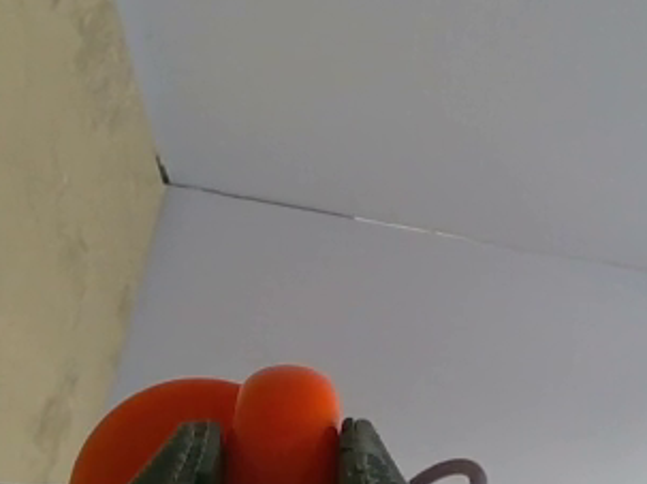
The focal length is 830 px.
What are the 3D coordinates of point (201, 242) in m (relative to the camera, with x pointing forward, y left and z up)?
(0.942, 0.138, -0.001)

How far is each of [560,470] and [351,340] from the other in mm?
261

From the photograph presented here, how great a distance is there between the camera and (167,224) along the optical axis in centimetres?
94.0

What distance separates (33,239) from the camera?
564mm

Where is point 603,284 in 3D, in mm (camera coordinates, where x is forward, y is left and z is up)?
(954, -322, -50)

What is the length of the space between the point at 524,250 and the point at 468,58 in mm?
344

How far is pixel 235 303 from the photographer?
2.993 feet

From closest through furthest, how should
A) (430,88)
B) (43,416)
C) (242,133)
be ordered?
(43,416) → (430,88) → (242,133)

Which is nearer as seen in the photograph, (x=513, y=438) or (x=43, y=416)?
(x=43, y=416)

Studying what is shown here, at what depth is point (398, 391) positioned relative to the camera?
88.4 cm

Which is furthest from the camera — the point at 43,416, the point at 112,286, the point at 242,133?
the point at 242,133

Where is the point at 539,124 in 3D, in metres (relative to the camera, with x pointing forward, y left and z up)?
(0.747, -0.192, 0.104)

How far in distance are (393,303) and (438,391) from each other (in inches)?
4.31

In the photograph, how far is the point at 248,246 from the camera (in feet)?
3.10

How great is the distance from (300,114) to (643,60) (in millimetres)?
305

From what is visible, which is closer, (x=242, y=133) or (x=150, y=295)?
(x=242, y=133)

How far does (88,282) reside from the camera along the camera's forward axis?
2.308 feet

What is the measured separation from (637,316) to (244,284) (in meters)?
0.45

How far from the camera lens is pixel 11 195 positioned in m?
0.52

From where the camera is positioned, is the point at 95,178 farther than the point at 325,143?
No

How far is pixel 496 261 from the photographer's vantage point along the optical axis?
37.71 inches

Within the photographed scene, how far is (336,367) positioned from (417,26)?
0.39 meters

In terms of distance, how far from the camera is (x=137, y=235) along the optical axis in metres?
0.85
